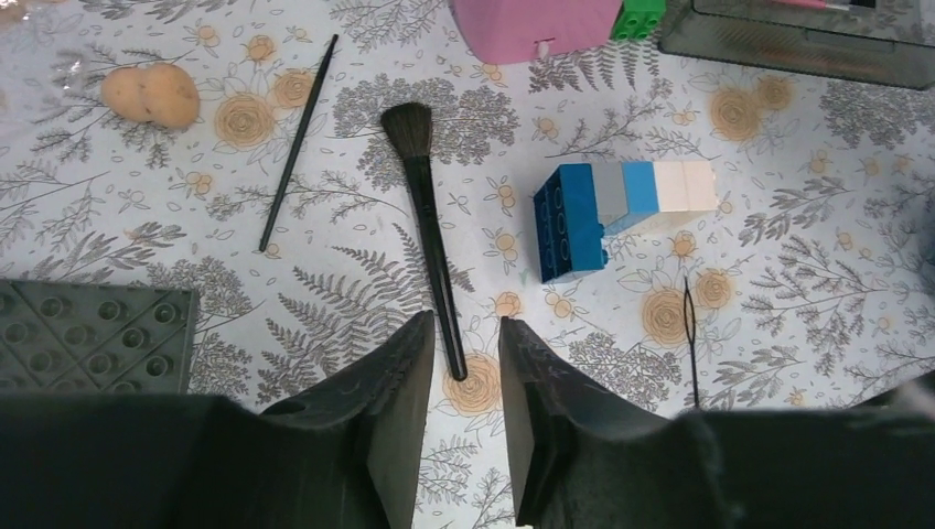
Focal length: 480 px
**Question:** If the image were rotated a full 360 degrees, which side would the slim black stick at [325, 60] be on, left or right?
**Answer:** left

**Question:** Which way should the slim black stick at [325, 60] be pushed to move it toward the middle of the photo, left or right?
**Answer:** right

